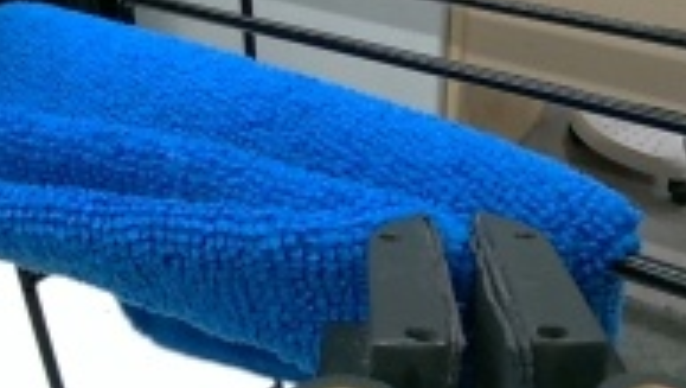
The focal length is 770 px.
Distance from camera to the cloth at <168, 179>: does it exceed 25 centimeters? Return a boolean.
False

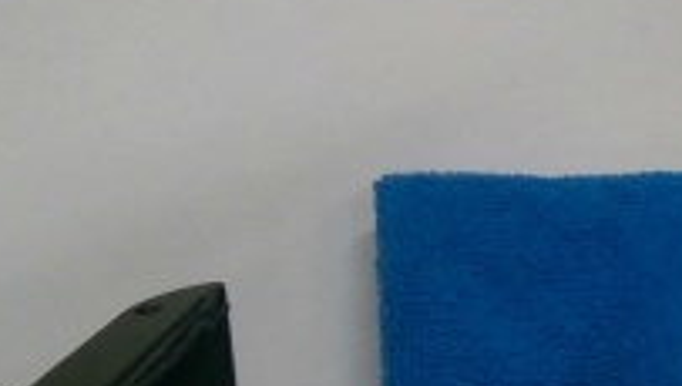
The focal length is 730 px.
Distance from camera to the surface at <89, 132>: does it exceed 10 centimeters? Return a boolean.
True

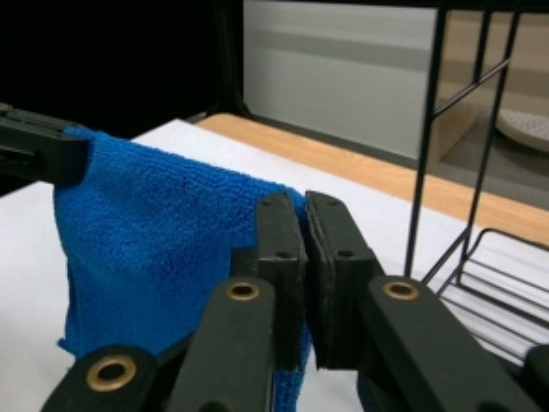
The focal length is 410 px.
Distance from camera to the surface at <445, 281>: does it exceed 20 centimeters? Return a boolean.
True

